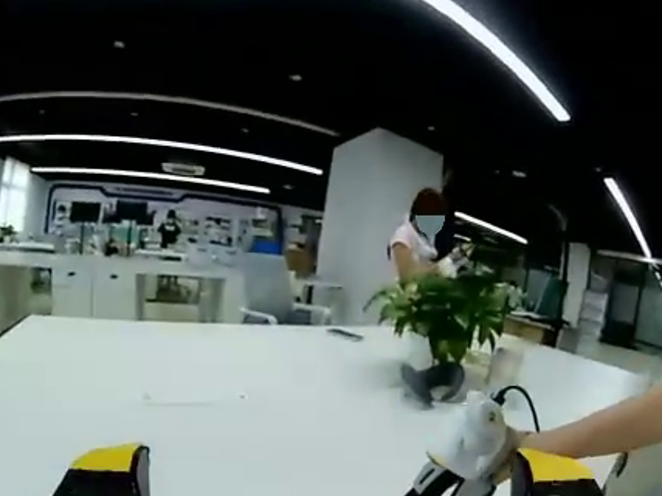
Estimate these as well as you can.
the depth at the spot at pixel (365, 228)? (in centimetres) 242.2 cm from the camera.
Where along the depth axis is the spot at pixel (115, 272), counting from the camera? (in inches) Its depth is about 71.5 in.
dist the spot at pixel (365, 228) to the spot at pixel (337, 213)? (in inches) It comes to 15.7 in.
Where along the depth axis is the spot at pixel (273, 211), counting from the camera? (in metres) 3.888 m.
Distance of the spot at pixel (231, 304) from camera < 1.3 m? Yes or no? no
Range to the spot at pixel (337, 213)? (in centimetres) Roughly 273.6 cm from the viewpoint.
